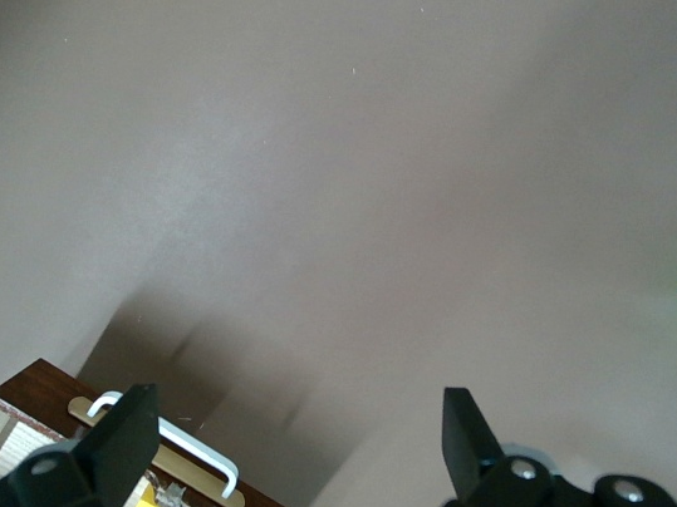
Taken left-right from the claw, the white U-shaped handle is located 15.6 cm left.
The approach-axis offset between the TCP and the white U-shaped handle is 31.2 cm.
